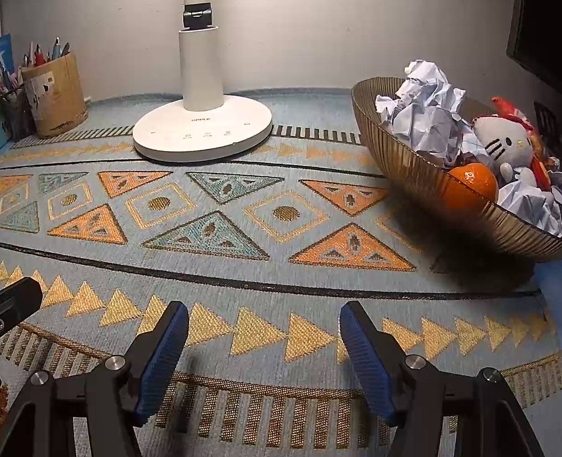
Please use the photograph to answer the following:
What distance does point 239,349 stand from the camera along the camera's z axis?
0.13 metres

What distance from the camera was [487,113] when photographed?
271mm

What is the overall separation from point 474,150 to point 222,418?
239 mm

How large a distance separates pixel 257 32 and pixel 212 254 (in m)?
0.30

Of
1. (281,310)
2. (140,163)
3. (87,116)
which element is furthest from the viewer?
(87,116)

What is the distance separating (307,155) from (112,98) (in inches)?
13.60

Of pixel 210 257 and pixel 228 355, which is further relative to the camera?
pixel 210 257

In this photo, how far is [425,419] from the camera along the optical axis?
0.170ft

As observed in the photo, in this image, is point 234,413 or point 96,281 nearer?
point 234,413

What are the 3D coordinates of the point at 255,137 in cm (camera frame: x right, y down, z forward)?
(-2.4, -8.9, 26.4)

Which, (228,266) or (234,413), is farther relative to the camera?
(228,266)

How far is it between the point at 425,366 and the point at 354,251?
11.6cm

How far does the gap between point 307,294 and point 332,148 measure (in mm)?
180

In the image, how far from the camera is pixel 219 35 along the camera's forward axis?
12.00 inches

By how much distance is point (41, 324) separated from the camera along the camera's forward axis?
12.2 centimetres

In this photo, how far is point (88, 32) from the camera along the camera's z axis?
0.28 meters

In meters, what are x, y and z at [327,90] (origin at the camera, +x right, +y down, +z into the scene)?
(0.066, -0.192, 0.353)

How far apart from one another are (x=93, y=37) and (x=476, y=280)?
22.08 inches

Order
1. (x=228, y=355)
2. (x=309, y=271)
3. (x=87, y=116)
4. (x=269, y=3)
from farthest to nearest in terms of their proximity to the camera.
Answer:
1. (x=87, y=116)
2. (x=269, y=3)
3. (x=309, y=271)
4. (x=228, y=355)

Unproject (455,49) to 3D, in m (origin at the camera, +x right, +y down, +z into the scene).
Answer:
(0.252, -0.253, 0.280)

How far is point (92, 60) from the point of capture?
0.31m

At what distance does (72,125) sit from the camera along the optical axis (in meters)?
0.32

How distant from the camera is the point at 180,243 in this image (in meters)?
0.18
